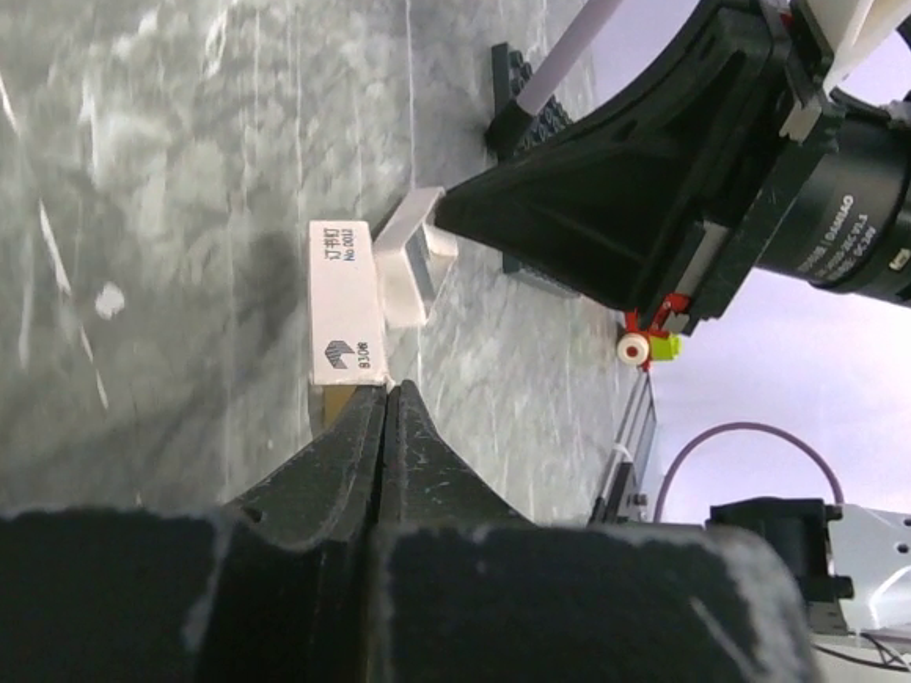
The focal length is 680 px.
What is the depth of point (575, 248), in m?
0.243
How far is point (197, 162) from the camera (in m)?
0.165
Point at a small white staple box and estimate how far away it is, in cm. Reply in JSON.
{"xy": [349, 361], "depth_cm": 14.1}
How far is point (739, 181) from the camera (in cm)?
20.1
